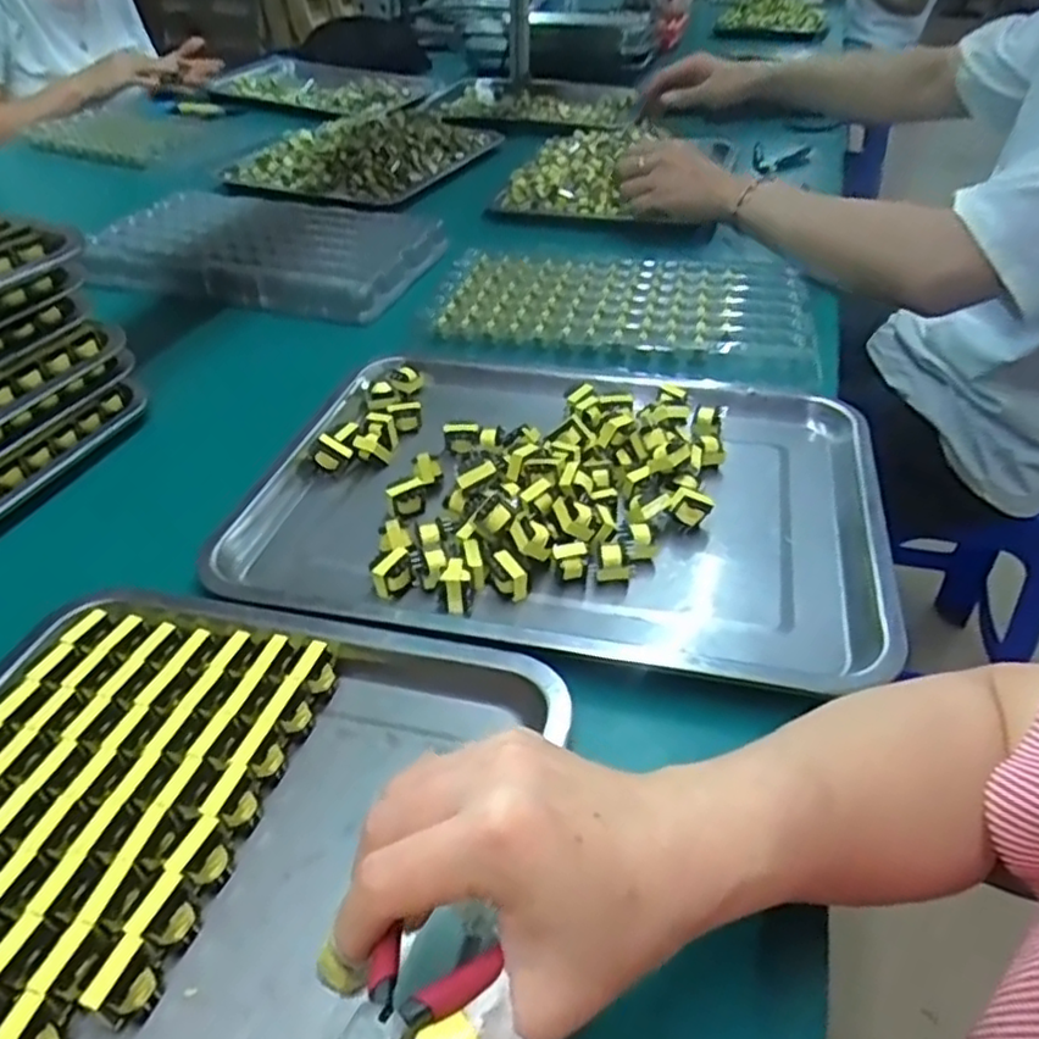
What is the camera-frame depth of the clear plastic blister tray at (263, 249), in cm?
85.9
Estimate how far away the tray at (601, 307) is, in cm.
74.4
